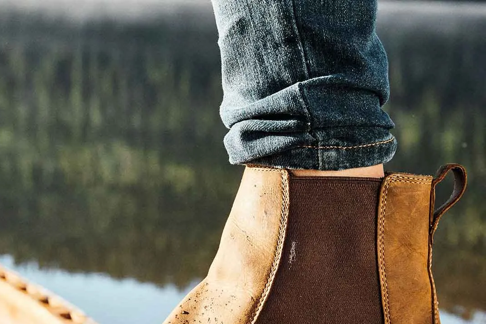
Q1. Estimate, in the real 3D scene, the distance from the point at (402, 211) to the rolled denim cuff at (312, 128). Answer in a sentence.
A1. The rolled denim cuff at (312, 128) lies at a distance from the point at (402, 211) of about 8.0 centimeters.

Q2. Please estimate how far the leather pull loop at (453, 195) lies from the point at (314, 223). Answer in a sentence.
A2. The segment joining the leather pull loop at (453, 195) and the point at (314, 223) has a length of 9.0 centimeters.

Q3. So how far away from us is the leather pull loop in this picture? Answer in a sentence.
A3. From where the picture was taken, the leather pull loop is about 73.1 centimeters away.

Q4. From where this photo was taken, how far away is the rolled denim cuff at (312, 128)? Answer in a sentence.
A4. Looking through the camera, the rolled denim cuff at (312, 128) is about 68.0 centimeters away.

